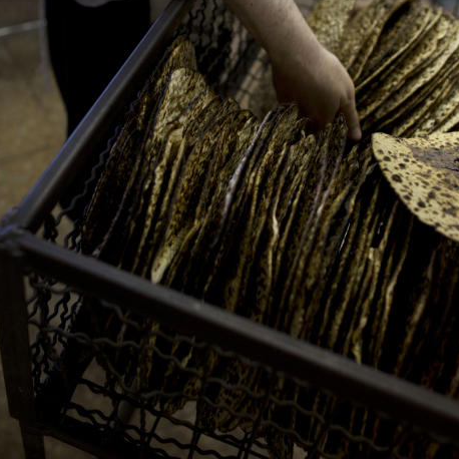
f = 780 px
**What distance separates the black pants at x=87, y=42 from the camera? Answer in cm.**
130.1 centimetres

